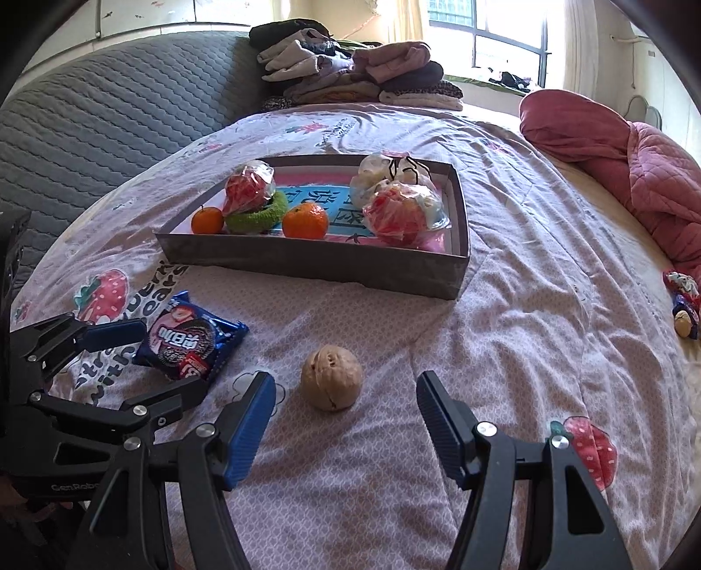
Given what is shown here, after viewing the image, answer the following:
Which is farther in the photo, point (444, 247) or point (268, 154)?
point (268, 154)

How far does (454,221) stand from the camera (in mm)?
237

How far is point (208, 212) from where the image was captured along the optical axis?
0.805 ft

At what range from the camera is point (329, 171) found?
0.357 metres

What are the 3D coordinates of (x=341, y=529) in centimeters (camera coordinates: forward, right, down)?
(9.7, -0.3, 10.7)

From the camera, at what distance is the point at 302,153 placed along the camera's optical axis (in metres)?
0.442

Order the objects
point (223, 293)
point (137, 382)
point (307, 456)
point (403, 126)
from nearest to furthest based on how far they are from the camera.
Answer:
1. point (307, 456)
2. point (137, 382)
3. point (223, 293)
4. point (403, 126)

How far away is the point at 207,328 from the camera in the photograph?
15.2 centimetres

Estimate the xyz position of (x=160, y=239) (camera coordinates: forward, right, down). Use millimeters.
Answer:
(232, -202, -73)

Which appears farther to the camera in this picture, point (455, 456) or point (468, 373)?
point (468, 373)

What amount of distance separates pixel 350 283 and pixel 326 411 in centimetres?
9.7

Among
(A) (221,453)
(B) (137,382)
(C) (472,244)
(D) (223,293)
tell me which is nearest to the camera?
(A) (221,453)

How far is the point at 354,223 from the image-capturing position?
25.5 cm

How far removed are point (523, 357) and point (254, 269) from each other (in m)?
0.216

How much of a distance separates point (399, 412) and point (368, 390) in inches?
0.85

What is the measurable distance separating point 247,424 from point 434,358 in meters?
0.113

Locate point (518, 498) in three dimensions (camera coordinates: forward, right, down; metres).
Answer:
(0.090, 0.087, 0.098)

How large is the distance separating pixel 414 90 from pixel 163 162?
3.427 ft

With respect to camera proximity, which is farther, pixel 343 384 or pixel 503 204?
pixel 503 204

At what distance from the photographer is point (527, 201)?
0.974 ft

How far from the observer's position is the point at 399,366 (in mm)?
153

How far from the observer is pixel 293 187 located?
1.098ft
